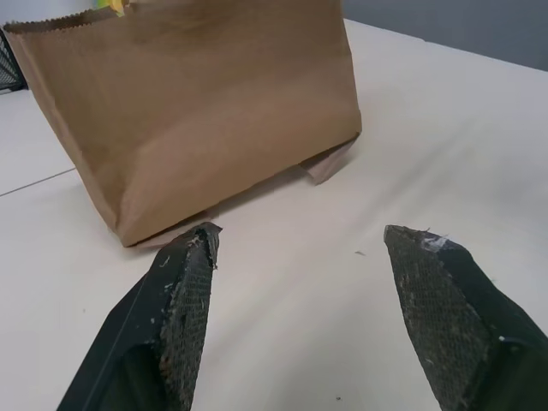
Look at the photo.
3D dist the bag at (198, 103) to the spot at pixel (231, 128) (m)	0.027
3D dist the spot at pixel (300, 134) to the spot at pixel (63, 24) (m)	0.160
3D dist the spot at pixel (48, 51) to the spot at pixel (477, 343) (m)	0.211
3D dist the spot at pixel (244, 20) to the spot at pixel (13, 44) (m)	0.126
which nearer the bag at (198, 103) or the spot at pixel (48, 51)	spot at pixel (48, 51)
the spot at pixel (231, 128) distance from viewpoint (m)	0.228
